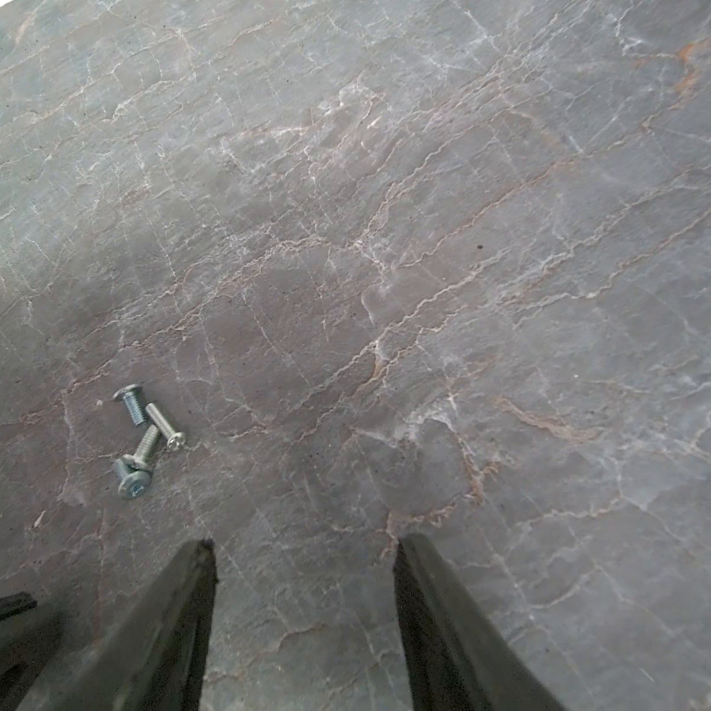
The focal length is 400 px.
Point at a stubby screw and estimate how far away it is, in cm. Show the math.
Pixel: (176, 438)
Opposite edges: (152, 403), (179, 447)
Apparent span = sqrt((179 - 152)^2 + (447 - 403)^2) = 52 px
Physical span: about 2.2 cm
Depth = focal length * physical span / apparent span = 400 * 2.2 / 52 = 16.9 cm
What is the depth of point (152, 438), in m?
0.16
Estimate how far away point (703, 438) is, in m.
0.12
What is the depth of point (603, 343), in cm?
13.4
